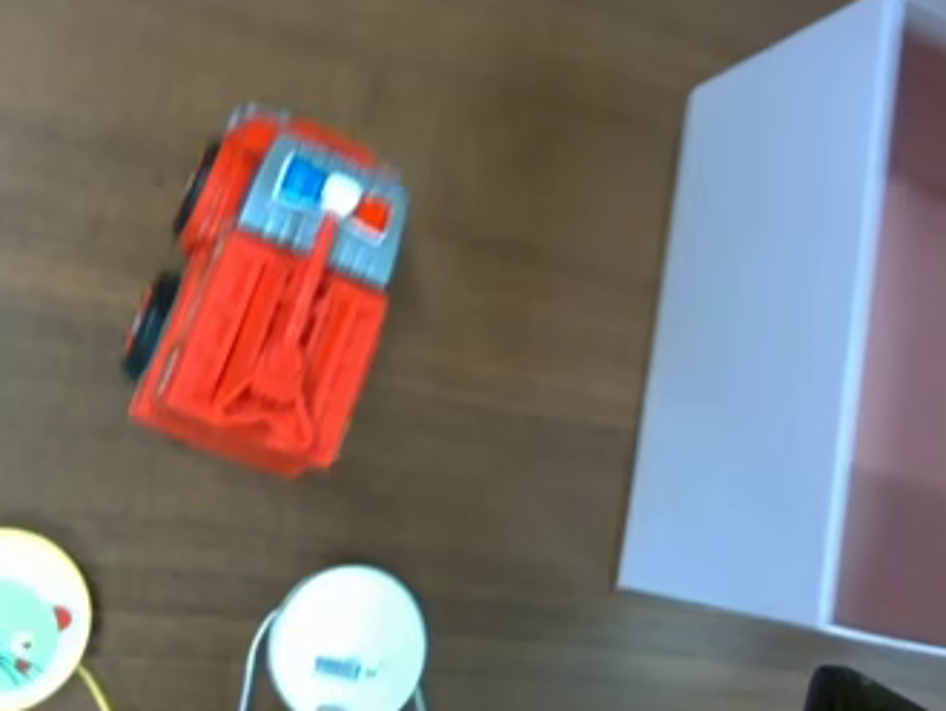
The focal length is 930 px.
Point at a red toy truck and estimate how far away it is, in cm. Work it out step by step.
Position in the image: (256, 328)
Edges: (187, 260), (378, 330)
Apparent size = sqrt((378 - 187)^2 + (330 - 260)^2) = 203 px
Physical size ≈ 5.2 cm
Depth = focal length * physical size / apparent size = 930 * 5.2 / 203 = 23.8 cm
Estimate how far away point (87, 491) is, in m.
0.27
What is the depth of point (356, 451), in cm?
30.1
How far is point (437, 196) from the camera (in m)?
0.32
